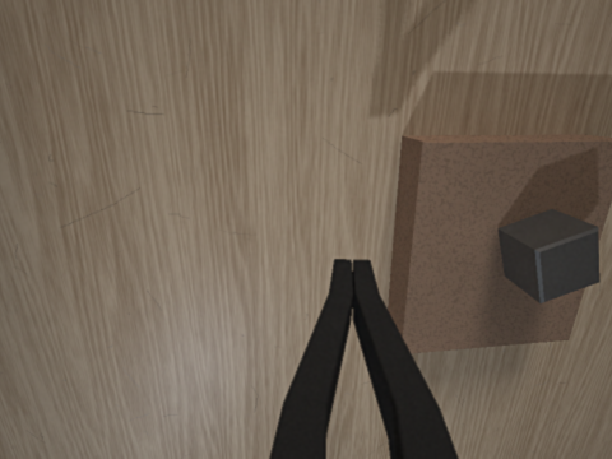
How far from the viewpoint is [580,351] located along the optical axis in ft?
0.956

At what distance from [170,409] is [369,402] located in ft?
0.529

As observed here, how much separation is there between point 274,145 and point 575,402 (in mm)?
365

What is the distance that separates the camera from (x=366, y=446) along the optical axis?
310 millimetres

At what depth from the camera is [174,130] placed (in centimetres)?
20.4

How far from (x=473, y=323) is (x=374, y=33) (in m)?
0.193

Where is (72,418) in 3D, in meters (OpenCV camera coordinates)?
(-0.177, 0.144, 0.271)

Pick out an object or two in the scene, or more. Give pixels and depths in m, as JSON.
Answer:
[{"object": "box", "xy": [462, 232], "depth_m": 0.202}, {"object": "cube", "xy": [550, 254], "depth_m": 0.171}]

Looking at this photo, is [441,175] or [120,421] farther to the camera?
[120,421]

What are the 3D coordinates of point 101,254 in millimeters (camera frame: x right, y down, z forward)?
(-130, 16, 227)

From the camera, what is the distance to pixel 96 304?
0.239 metres

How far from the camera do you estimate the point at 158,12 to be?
0.602 ft

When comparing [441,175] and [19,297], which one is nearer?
[441,175]

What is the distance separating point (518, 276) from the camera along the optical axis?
197mm

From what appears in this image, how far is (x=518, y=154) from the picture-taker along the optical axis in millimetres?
188

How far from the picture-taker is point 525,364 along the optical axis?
291mm

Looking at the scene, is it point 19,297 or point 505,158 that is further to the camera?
point 19,297

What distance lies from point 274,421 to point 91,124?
25.6cm
